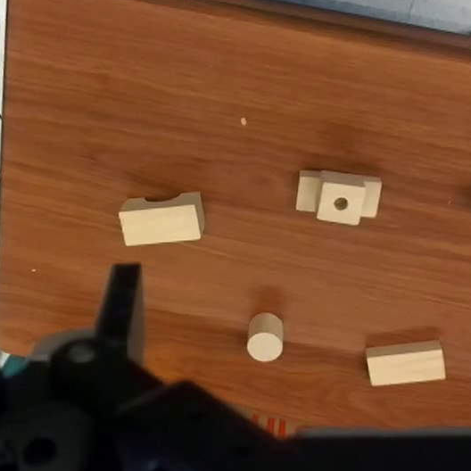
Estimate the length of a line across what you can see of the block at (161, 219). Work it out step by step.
Real size ≈ 6.7 cm
Edge pixels: (120, 224), (203, 215)
Apparent size = √((203 - 120)² + (224 - 215)²) = 83 px
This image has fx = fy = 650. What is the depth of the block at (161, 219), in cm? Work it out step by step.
Distance from the camera = focal length × real size / apparent size = 650 × 6.7 / 83 = 52.5 cm
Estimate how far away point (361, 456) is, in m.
0.092
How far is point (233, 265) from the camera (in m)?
0.548
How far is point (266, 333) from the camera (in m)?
0.542
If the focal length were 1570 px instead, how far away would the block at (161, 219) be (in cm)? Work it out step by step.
Distance from the camera = focal length × real size / apparent size = 1570 × 6.7 / 83 = 126.7 cm
